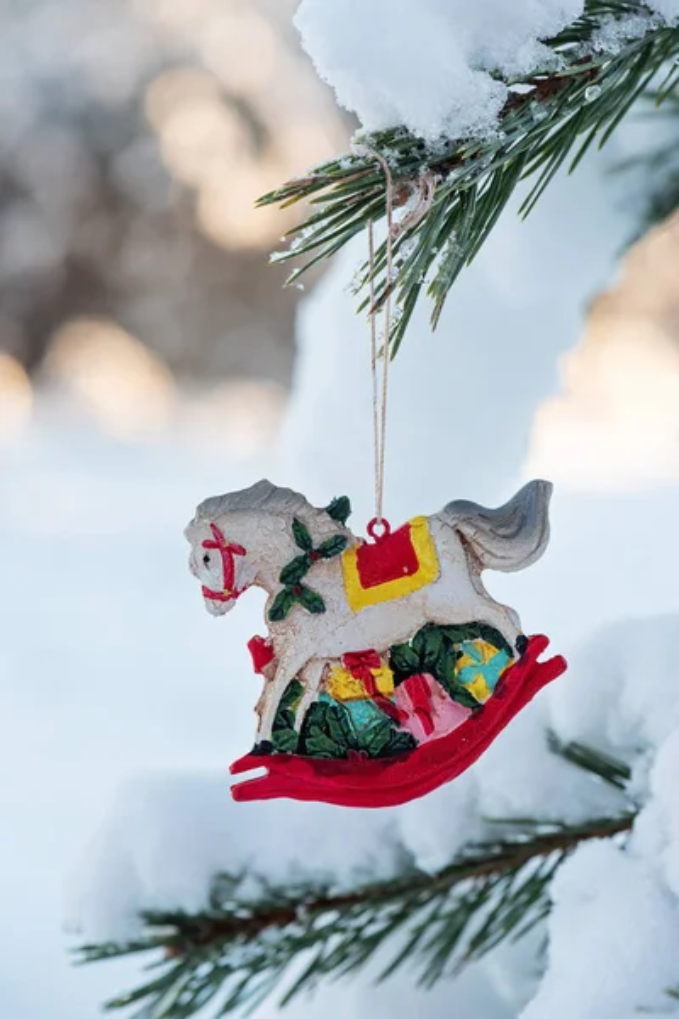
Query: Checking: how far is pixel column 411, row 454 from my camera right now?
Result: Roughly 56.8 cm.
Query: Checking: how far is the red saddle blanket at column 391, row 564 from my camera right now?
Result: Roughly 39.6 cm.
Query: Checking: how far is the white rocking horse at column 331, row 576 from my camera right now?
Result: Roughly 39.9 cm.
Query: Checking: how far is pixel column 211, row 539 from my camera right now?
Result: Roughly 39.4 cm.
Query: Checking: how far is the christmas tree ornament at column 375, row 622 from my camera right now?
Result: Roughly 39.7 cm.
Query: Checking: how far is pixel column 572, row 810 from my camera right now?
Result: Roughly 43.6 cm.
